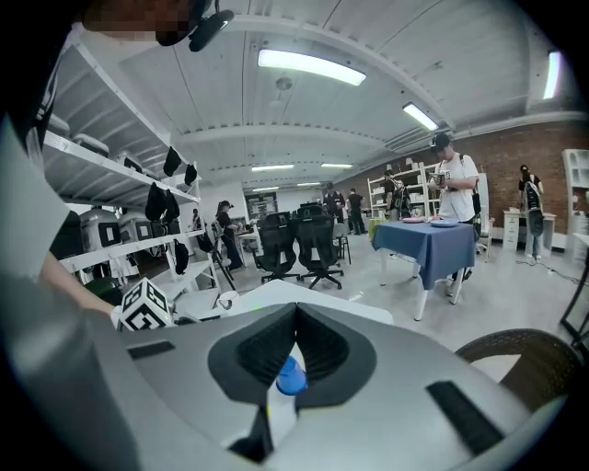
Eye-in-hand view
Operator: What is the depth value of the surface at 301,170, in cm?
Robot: 506.3 cm
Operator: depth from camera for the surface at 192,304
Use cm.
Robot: 136.0 cm
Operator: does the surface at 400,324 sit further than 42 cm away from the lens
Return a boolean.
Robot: true
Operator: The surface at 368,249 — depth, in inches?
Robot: 121.1 in
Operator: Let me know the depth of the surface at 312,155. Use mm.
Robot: 4175 mm
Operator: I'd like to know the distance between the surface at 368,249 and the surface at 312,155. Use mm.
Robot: 3373 mm
